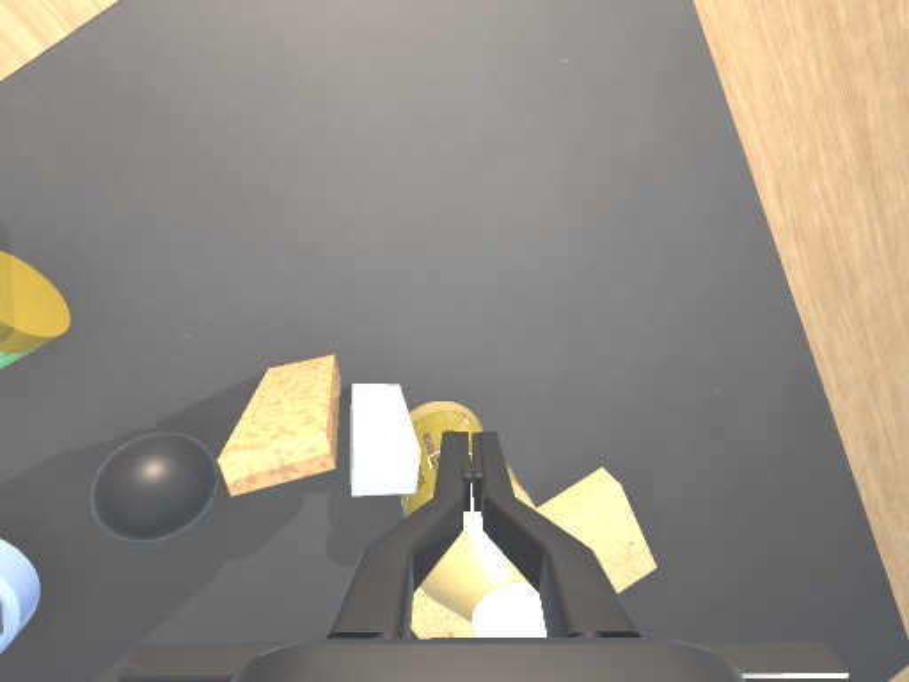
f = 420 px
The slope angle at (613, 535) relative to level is 0°.
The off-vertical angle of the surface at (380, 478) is 90°.
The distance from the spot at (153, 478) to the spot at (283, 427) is 4 inches.
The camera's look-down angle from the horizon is 69°.
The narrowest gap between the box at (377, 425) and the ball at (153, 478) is 3 inches.
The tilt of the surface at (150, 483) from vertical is 54°.
